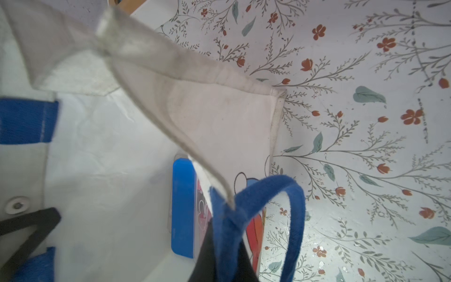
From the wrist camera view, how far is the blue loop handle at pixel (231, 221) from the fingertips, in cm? 2.4
